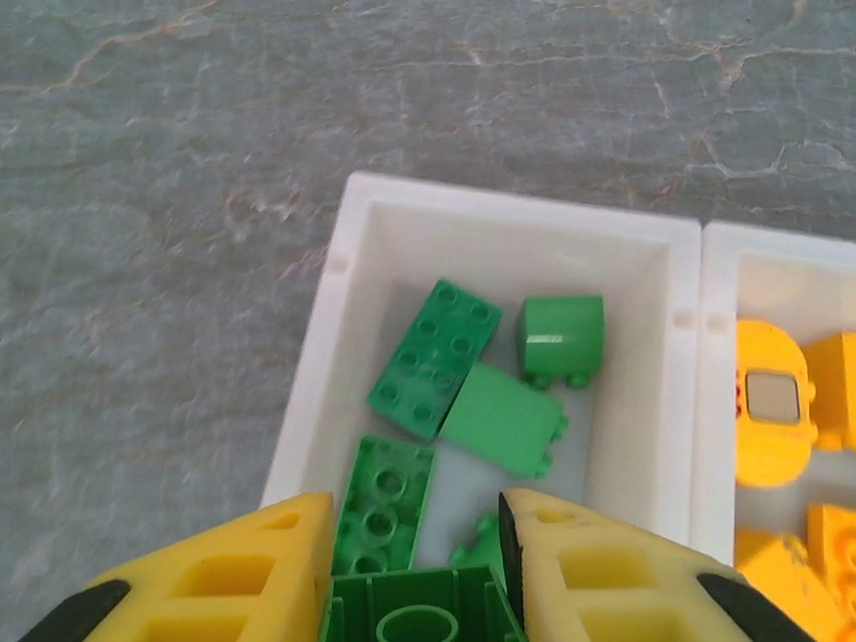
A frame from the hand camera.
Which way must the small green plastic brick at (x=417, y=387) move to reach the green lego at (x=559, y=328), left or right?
right

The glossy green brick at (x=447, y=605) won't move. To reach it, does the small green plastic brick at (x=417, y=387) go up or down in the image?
down

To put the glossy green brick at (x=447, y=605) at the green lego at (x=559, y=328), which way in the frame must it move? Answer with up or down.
up

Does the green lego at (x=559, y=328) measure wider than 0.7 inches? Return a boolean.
True

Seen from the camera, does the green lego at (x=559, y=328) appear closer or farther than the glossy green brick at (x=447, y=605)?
farther

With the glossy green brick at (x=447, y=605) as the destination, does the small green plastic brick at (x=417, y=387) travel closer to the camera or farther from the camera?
closer

